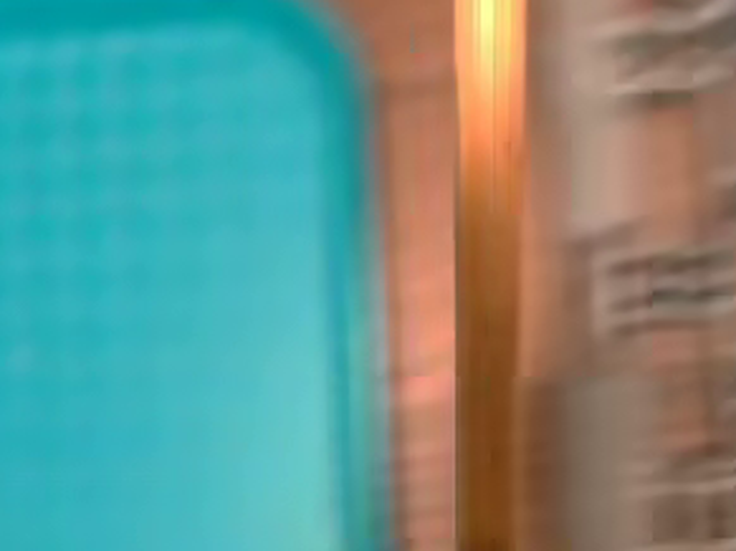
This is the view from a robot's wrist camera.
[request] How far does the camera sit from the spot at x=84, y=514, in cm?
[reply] 28.3 cm
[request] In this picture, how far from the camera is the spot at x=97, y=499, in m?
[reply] 0.282 m
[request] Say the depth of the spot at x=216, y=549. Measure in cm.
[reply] 27.2 cm
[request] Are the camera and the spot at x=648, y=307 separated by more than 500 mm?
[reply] no
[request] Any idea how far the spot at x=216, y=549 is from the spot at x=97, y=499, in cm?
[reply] 4.4 cm
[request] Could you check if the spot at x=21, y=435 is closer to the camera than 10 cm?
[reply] no
